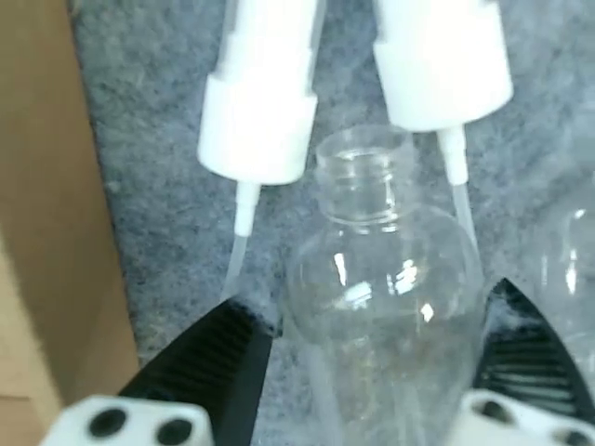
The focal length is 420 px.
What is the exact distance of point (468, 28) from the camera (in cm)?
6.7

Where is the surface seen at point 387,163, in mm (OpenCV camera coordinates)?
(21, -14, 97)

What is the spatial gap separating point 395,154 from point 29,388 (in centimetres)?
8.8

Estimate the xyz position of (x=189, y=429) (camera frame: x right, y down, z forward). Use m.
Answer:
(-0.019, 0.036, 0.073)

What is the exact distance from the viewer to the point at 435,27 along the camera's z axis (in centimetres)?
6.6

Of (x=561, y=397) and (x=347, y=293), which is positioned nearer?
(x=561, y=397)

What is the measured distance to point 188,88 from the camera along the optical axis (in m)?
0.090

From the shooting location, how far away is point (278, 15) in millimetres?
67

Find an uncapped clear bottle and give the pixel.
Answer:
(386,269)

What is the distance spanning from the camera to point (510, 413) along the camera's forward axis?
0.073m

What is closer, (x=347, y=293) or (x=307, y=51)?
(x=307, y=51)

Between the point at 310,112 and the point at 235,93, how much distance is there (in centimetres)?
1.4

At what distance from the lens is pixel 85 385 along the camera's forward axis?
0.098 m

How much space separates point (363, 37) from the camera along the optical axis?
3.31 inches

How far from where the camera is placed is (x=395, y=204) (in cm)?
10.3

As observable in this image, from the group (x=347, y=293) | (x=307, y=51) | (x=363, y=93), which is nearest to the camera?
(x=307, y=51)

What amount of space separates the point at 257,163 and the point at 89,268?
5.0cm

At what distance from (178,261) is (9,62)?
0.201ft
